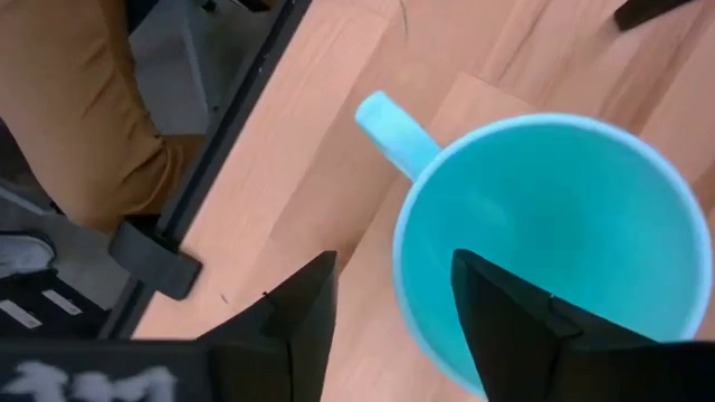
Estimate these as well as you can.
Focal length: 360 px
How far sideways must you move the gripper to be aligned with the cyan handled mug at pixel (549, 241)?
right: 7.0 cm

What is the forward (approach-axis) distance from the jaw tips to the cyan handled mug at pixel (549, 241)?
4.2 cm

